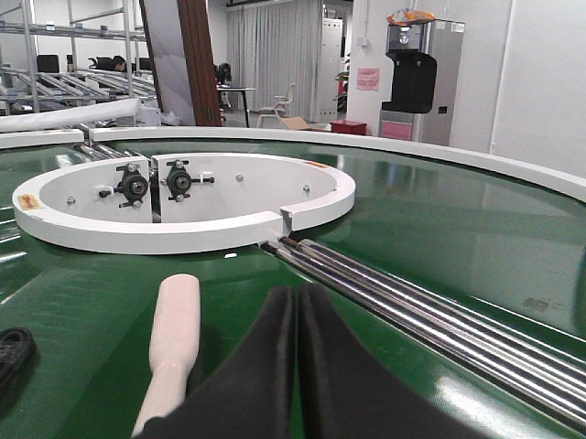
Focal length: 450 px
How far from the camera would you say the broom seen at (175,334) is in centimeters? About 35.6 centimeters.
How far is the broom seen at (175,334) laterally from where the fingertips are in centimeters? Left 9.1 centimeters.
Gripper frame: the broom seen at (175,334)'s up/down offset from the tool axis in centimeters? Down 15.2 centimeters.
